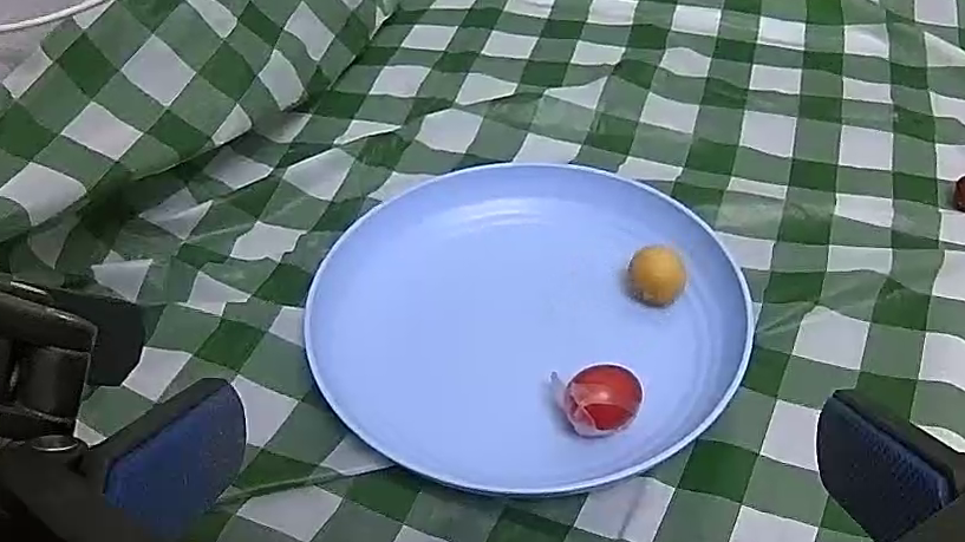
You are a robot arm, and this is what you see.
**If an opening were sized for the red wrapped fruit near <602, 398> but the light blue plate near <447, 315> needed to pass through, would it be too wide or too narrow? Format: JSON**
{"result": "too narrow"}

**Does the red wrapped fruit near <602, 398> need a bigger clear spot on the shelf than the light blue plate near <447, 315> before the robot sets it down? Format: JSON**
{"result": "no"}

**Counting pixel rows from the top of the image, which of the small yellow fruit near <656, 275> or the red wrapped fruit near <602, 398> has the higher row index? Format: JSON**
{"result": "the red wrapped fruit"}

